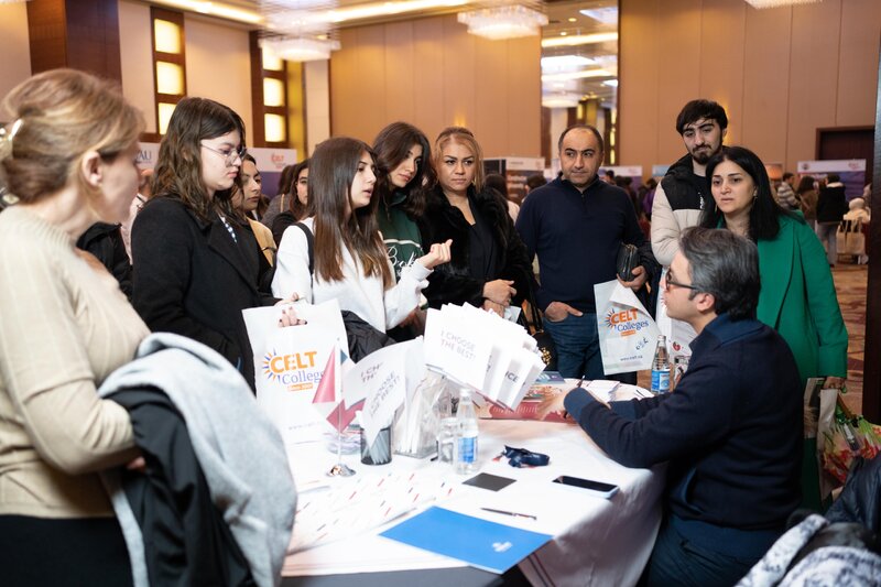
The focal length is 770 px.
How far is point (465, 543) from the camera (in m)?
1.56
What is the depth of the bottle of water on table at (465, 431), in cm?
195.8
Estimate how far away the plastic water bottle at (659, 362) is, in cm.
275.4
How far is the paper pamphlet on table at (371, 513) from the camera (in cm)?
172.7
